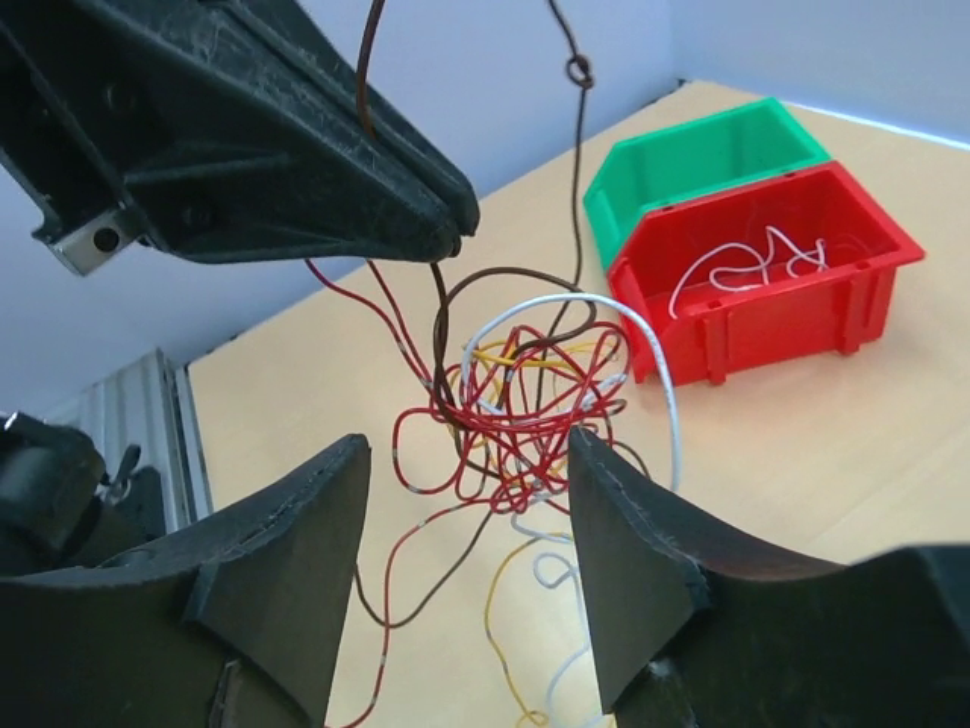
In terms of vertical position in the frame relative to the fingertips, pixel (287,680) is further down.
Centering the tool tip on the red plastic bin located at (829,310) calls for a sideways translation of 22.5 centimeters to the right.
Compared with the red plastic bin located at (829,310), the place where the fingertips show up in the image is lower.
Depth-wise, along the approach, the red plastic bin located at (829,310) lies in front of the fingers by 19.1 centimeters.
